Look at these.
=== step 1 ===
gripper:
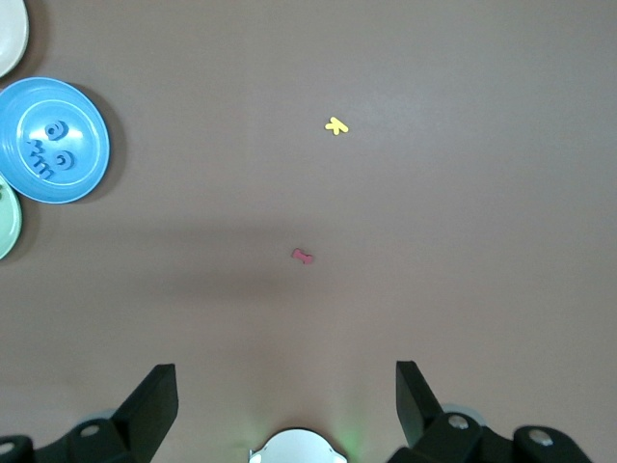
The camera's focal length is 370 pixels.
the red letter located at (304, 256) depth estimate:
649 mm.
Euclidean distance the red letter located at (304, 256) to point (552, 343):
481 mm.
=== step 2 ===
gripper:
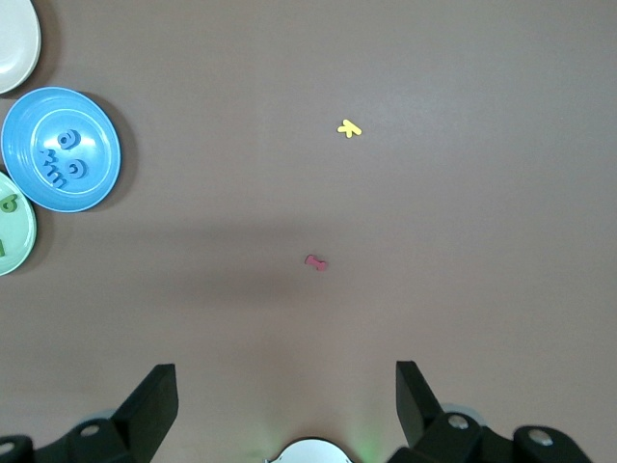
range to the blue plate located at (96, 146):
611 mm.
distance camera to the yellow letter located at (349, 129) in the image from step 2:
588 mm.
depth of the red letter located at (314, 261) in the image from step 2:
633 mm.
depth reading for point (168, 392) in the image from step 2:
141 mm.
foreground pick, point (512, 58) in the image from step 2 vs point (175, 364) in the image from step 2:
Point (512, 58) in the image from step 2.
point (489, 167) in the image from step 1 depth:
616 mm.
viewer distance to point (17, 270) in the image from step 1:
666 mm.
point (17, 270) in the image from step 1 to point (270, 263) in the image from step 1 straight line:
458 mm.
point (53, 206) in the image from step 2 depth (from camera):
617 mm.
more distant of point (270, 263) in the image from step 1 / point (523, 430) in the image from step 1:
Point (270, 263) in the image from step 1.
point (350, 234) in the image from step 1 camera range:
641 mm.
